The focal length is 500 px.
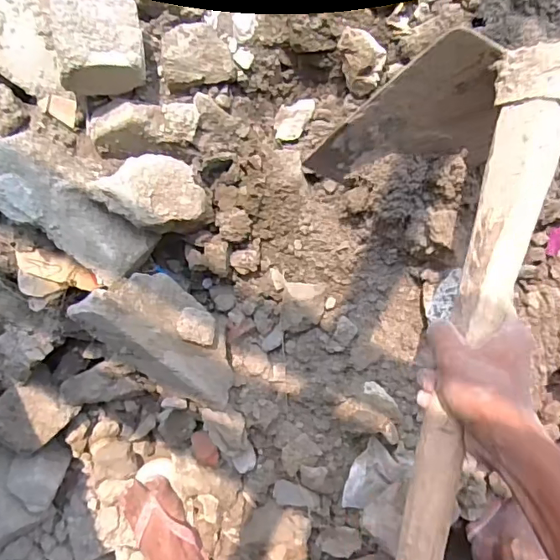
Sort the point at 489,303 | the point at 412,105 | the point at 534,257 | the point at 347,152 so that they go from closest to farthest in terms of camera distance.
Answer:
the point at 489,303, the point at 412,105, the point at 347,152, the point at 534,257

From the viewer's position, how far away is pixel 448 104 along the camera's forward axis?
50.1 centimetres

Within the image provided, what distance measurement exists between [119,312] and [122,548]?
528 mm

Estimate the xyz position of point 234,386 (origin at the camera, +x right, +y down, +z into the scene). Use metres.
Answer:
(-0.064, 0.148, 0.698)

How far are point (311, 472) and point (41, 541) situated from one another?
1.723ft

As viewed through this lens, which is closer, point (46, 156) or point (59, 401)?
point (46, 156)

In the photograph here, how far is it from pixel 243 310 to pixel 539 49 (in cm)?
47.2

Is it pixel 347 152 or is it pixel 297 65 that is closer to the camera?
pixel 347 152

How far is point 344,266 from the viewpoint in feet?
2.218

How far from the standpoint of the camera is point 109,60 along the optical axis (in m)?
0.552

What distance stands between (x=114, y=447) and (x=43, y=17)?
1.994 ft

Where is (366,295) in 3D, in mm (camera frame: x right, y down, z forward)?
(121, 22, 694)

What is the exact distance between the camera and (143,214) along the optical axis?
0.576 metres

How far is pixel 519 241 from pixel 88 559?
0.859 m

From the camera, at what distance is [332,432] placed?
730mm

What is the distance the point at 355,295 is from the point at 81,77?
435 mm

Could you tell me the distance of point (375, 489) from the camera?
66.8 centimetres

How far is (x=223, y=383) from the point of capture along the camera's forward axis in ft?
2.168

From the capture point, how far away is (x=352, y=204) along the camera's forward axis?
2.022 ft

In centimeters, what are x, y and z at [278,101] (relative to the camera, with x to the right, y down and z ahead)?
(-0.2, -24.3, 67.7)

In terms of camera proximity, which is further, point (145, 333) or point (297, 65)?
point (297, 65)

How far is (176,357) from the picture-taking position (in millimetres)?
619

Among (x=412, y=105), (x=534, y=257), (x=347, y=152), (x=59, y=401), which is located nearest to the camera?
(x=412, y=105)
